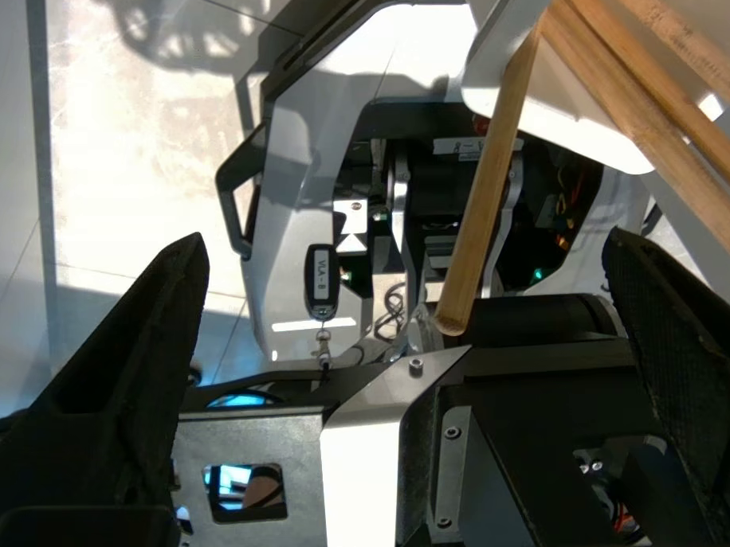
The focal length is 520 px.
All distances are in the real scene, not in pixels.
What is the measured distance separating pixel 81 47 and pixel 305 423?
25.19 inches

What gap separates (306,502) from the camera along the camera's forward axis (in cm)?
36.9

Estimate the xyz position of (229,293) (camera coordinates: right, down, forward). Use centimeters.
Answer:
(-28.9, 4.1, 109.0)

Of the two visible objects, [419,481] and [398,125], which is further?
[398,125]

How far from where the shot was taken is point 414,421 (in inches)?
13.50

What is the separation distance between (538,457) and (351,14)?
0.42 meters

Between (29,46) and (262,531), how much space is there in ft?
2.19

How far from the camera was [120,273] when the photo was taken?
1029mm

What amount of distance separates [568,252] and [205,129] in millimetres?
571

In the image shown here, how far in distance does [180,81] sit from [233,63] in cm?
8.5

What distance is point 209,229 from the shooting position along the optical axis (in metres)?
0.96

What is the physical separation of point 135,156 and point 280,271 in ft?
1.13

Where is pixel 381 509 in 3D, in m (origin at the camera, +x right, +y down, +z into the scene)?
(0.011, 0.169, 0.366)

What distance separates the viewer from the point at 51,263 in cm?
96.8

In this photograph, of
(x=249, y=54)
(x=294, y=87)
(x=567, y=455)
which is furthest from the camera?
(x=249, y=54)

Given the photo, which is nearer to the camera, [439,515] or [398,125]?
[439,515]

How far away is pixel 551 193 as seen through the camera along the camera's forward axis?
713 mm

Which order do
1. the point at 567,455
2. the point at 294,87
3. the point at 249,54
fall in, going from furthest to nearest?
the point at 249,54 → the point at 294,87 → the point at 567,455

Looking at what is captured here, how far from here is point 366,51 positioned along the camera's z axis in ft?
1.62

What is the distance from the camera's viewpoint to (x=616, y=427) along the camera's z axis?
32.0 cm

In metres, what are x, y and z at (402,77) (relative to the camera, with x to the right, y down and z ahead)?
(0.036, -0.196, 0.515)

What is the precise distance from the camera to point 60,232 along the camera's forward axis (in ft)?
3.07

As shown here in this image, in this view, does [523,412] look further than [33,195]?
No
